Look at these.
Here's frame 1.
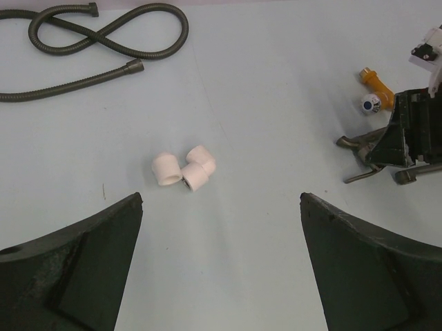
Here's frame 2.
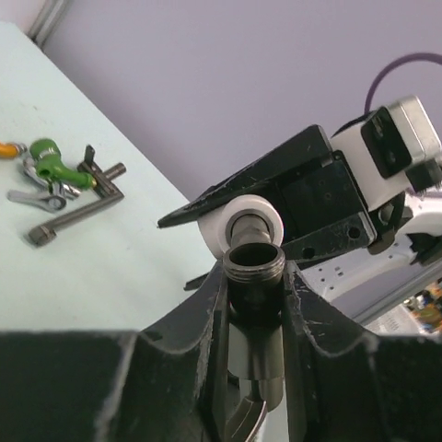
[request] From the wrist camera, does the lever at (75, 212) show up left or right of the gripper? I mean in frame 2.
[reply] Left.
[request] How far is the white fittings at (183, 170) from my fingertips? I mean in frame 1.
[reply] About 23 cm.
